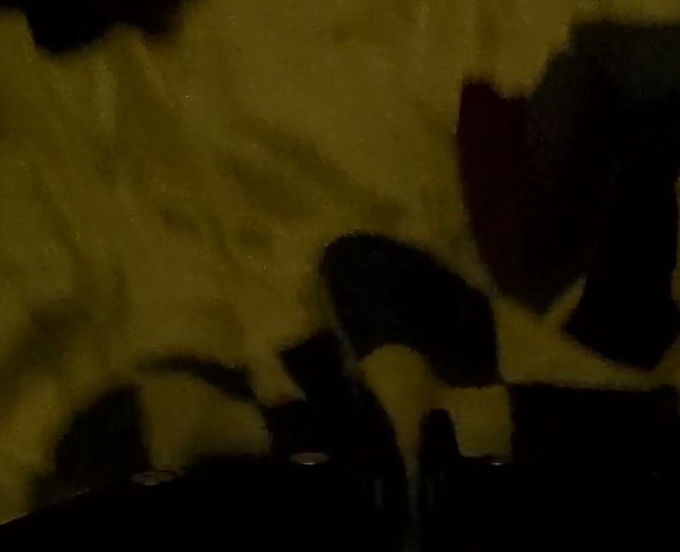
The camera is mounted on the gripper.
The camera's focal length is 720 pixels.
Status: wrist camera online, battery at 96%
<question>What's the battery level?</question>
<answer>96%</answer>
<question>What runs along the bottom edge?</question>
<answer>A black, shadowed structure with a few small shiny round spots, possibly part of the gripper.</answer>
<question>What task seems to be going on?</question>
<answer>It's too dark and blurry to tell what task is going on.</answer>
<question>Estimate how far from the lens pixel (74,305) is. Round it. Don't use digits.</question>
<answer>thirty-two centimetres</answer>
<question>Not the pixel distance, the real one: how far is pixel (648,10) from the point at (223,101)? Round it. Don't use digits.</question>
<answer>forty-nine centimetres</answer>
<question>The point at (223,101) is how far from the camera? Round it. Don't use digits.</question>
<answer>forty-four centimetres</answer>
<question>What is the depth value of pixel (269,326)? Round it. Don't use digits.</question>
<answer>thirty-four centimetres</answer>
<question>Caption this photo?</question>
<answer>A very dark, blurry view of rumpled yellowish fabric with black shapes and a dark red patch.</answer>
